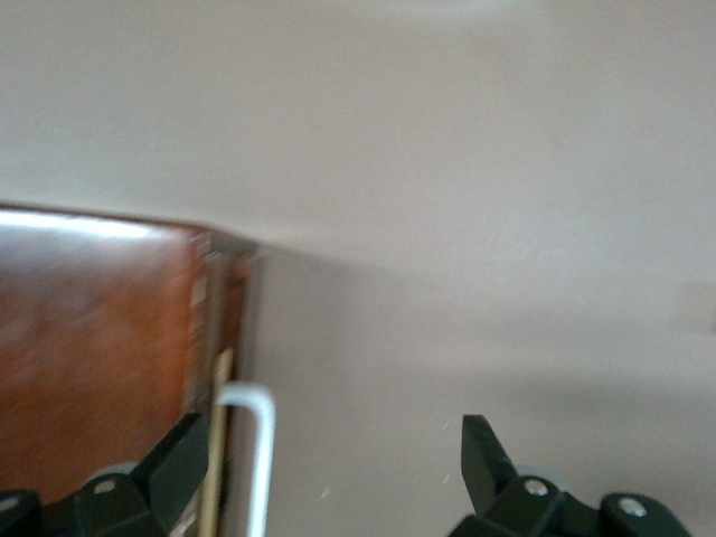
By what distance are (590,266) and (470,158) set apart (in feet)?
0.542

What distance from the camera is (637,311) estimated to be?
0.445 meters

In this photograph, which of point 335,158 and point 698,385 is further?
point 698,385

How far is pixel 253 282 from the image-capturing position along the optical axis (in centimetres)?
40.1

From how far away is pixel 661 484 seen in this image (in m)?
0.454

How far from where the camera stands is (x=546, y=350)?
1.428 ft

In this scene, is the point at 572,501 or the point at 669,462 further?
the point at 669,462

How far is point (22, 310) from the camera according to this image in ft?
0.608

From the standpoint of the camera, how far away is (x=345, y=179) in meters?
0.407

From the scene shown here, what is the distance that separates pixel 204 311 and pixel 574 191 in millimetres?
381

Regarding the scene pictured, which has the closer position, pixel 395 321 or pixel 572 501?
pixel 572 501

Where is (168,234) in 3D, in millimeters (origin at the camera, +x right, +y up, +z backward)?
(-86, 17, -192)

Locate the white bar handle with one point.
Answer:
(260, 448)

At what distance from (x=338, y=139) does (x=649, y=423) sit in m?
0.432

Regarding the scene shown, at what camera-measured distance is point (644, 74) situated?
43.7 cm

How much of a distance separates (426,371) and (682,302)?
282mm

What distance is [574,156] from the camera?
1.416ft

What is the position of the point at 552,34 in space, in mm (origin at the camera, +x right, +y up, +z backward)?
(188, 236, -424)
